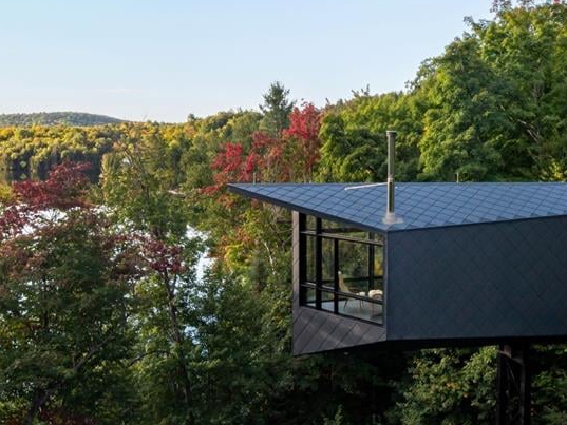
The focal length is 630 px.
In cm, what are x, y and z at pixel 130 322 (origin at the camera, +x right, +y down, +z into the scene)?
(-360, 259, 1472)

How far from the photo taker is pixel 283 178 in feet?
107

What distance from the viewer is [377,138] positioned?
89.3 feet

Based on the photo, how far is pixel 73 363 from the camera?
44.1 ft

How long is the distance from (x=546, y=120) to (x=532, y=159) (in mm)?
2096

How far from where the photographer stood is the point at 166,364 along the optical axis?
14589mm

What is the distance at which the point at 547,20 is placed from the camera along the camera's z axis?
25236mm

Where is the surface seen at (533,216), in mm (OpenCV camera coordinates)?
(4093, 70, 10245)

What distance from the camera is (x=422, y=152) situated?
74.1ft

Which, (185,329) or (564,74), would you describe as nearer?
(185,329)

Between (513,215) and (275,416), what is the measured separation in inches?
343

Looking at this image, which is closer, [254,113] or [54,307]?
[54,307]

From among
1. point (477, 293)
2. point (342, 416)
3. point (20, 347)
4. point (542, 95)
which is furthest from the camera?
point (542, 95)

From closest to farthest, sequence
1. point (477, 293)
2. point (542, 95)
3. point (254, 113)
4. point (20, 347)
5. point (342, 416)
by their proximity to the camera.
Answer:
1. point (477, 293)
2. point (20, 347)
3. point (342, 416)
4. point (542, 95)
5. point (254, 113)

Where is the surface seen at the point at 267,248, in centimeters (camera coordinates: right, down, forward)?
(-60, 136, 2371)

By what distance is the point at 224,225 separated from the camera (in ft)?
107

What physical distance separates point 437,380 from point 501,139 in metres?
11.7

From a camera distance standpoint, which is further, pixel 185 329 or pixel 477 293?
pixel 185 329

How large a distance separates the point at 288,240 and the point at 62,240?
1215cm

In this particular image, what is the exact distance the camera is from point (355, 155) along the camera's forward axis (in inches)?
1038

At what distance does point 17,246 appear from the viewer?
507 inches

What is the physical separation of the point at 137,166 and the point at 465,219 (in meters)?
9.99

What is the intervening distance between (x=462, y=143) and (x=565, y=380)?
11.2m
